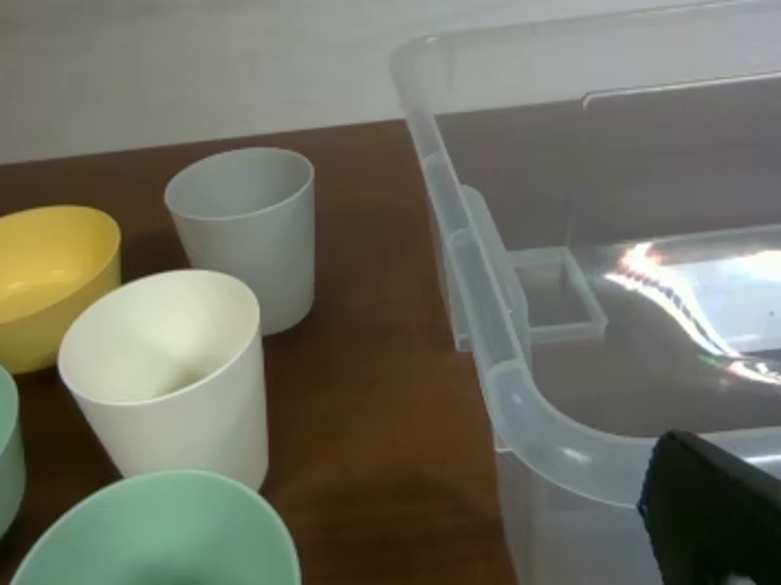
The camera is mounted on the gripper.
If the picture loses rows of pixels from its bottom, does the green cup at (170, 548) outlast the cream-white cup at (161, 348)?
[A] yes [B] no
[B] no
Would the left arm have the shorter reach to the green cup at (170, 548), if arms stood at the photo's left and right edges?
[A] yes [B] no
[A] yes
